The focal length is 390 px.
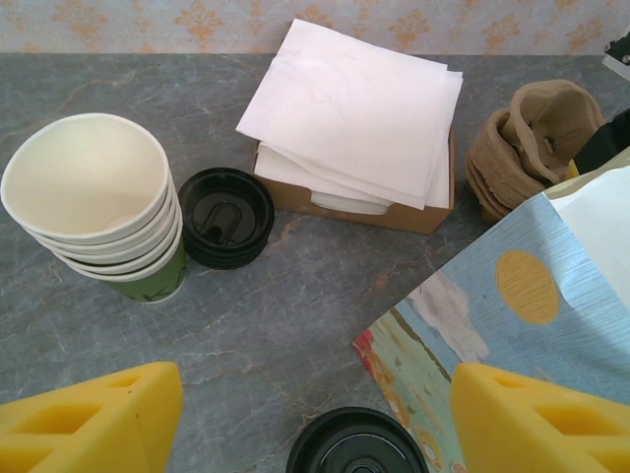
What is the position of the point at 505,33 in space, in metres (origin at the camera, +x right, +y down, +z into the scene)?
(0.289, -0.302, 0.567)

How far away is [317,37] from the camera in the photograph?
46.3cm

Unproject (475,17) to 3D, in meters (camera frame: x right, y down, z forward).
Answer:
(0.233, -0.309, 0.538)

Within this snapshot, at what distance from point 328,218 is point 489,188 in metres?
0.172

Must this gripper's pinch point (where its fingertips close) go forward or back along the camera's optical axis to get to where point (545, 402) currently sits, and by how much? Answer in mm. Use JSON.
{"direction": "back", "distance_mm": 23}

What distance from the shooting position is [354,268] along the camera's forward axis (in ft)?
1.340

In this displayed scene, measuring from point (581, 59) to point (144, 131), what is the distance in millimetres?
697

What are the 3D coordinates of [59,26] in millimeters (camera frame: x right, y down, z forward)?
(-307, -258, 469)

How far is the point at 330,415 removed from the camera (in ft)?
0.794

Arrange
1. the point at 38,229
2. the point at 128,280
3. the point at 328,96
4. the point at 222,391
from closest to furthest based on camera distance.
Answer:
the point at 38,229, the point at 128,280, the point at 222,391, the point at 328,96

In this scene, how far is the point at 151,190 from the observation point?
11.22 inches

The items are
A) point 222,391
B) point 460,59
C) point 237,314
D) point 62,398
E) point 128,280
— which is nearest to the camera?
point 62,398

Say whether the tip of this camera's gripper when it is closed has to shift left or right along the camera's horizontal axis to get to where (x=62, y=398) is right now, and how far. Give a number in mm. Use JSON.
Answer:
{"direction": "left", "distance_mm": 48}

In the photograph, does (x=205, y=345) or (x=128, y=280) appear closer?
(x=128, y=280)

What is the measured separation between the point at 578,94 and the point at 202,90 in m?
0.417

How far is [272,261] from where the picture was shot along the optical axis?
1.311 feet

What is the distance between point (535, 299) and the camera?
14.7 cm

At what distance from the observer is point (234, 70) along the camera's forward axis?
512mm

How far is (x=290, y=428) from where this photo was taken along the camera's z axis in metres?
0.335

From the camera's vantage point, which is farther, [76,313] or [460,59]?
[460,59]

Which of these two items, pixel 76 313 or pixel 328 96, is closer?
pixel 76 313

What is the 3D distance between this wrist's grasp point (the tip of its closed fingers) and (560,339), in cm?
10.5

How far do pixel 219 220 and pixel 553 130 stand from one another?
14.06 inches

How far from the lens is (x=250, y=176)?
1.229ft

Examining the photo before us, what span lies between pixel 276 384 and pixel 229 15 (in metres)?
0.442

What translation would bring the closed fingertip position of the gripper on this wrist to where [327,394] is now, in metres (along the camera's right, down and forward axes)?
(0.014, 0.108, 0.257)

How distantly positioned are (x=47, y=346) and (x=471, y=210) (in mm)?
459
